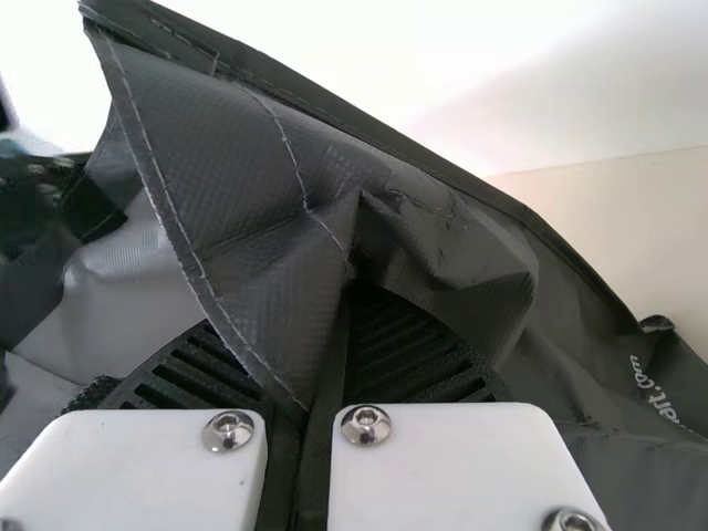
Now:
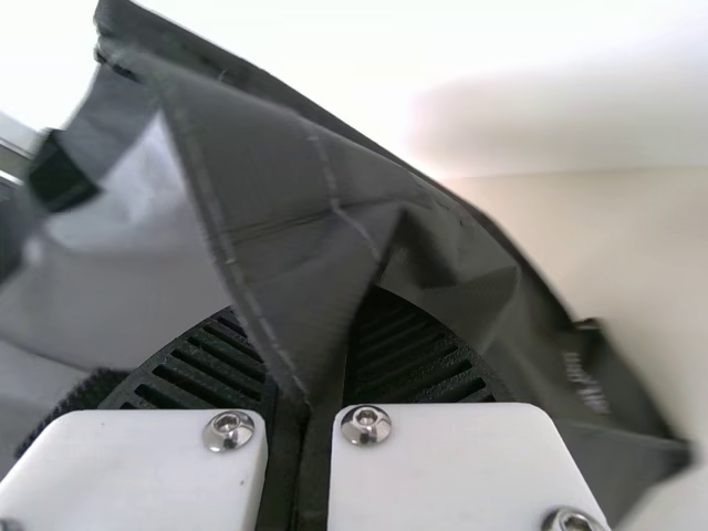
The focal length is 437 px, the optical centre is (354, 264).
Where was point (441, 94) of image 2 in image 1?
[471, 89]
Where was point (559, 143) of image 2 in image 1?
[603, 127]
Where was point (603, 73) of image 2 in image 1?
[648, 45]
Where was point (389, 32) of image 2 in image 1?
[411, 31]
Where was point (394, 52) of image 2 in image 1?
[417, 51]
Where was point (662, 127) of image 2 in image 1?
out of view
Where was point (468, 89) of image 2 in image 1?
[498, 80]
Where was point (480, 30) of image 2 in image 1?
[505, 16]
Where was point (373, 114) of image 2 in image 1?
[403, 117]
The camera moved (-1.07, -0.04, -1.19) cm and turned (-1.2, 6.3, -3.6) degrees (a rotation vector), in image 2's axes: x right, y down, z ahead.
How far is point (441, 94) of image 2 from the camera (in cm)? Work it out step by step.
Same point in image 1: (471, 89)
Lens distortion: small
Corrected for the turn = (471, 89) rotated by (1.2, -6.3, 3.6) degrees = (432, 89)
Disparity in x = 432 − 441 = -9 px, too small to triangulate
Depth by eye ≈ 42.6 cm
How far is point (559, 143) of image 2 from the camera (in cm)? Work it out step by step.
Same point in image 1: (603, 127)
Lens distortion: small
Corrected for the turn = (603, 127) rotated by (1.2, -6.3, 3.6) degrees = (552, 138)
Disparity in x = 552 − 559 = -7 px, too small to triangulate
Depth by eye ≈ 41.4 cm
